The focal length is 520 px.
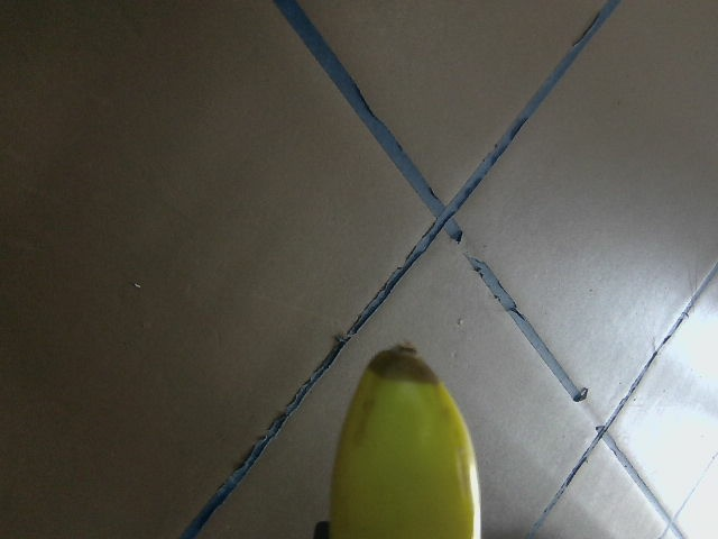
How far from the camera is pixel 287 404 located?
339 mm

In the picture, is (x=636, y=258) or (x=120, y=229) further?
(x=636, y=258)

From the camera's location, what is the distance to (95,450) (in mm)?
277

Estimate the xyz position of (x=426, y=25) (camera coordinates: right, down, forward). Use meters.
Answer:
(0.040, -0.146, 0.308)

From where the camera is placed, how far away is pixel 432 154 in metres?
0.340

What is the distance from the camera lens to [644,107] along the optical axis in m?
0.452

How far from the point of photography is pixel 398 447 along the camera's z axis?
14.8cm

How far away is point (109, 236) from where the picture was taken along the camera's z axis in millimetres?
248

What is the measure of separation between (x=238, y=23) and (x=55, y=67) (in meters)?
0.084

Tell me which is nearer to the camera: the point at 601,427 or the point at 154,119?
the point at 154,119

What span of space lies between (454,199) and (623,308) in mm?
284

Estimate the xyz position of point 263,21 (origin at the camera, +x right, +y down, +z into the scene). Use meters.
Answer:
(-0.047, -0.123, 0.257)

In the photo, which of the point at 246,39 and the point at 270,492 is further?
the point at 270,492

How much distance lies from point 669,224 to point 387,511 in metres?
0.515

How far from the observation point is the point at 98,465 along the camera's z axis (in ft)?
0.920

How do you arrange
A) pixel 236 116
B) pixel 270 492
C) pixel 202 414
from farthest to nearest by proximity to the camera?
1. pixel 270 492
2. pixel 202 414
3. pixel 236 116

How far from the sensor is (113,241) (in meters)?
0.251

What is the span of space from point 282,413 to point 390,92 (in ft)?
0.694

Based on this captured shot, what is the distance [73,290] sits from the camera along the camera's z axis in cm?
24.7

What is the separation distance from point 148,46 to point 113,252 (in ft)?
0.316

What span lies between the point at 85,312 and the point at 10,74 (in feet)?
0.358

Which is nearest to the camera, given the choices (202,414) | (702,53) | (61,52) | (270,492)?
(61,52)

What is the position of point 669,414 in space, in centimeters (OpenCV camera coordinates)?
(41.4, 19.1, 69.6)
